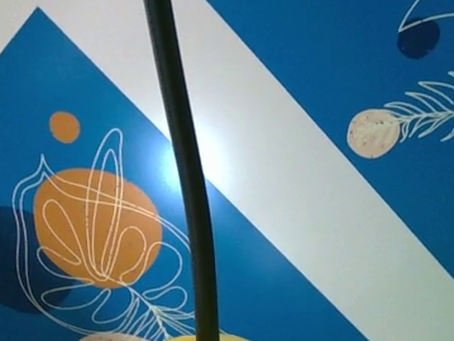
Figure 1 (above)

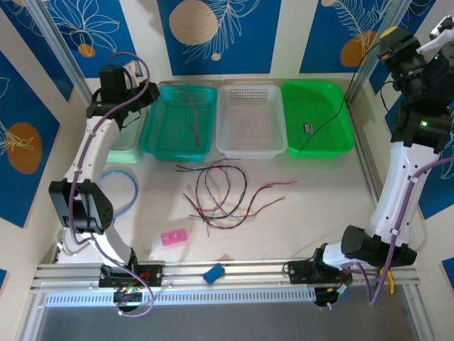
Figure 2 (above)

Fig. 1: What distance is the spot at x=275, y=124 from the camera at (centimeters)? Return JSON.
{"value_cm": 49.6}

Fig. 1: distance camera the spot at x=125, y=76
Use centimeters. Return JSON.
{"value_cm": 49.3}

